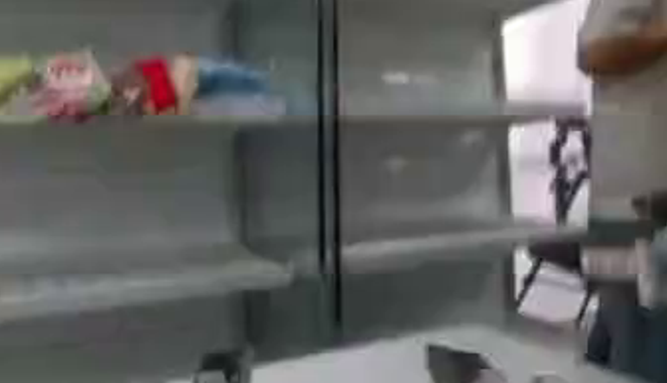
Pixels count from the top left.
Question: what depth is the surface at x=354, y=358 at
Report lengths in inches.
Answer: 27.3 in.

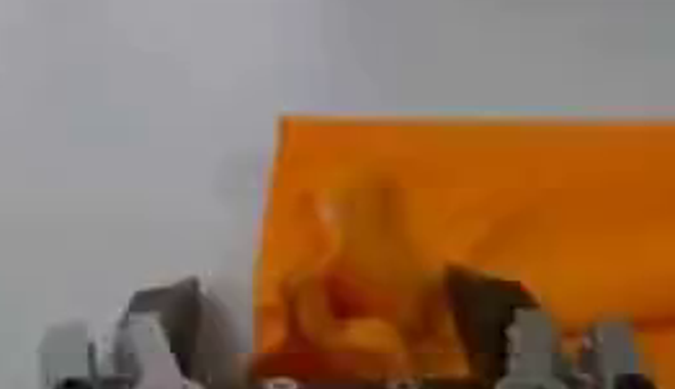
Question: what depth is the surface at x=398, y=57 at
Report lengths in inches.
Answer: 13.7 in.

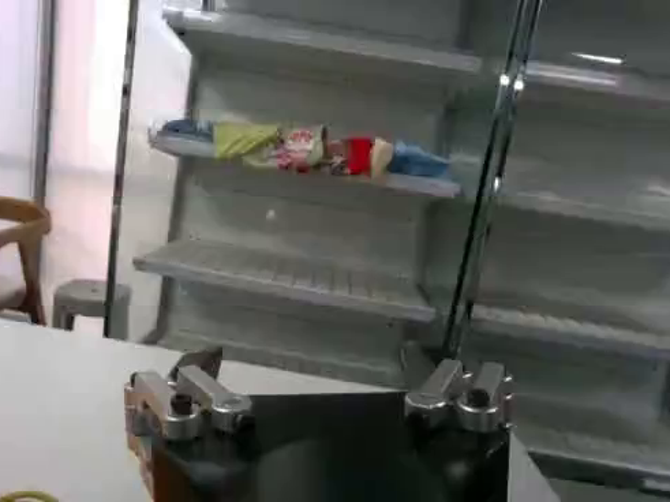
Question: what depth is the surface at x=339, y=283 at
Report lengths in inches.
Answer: 56.6 in.

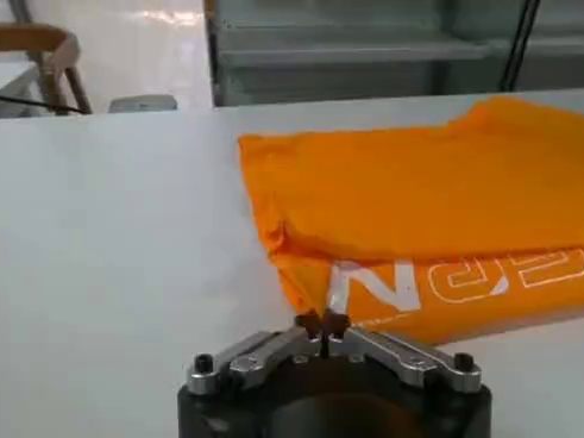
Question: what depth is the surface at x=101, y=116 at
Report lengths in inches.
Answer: 21.3 in.

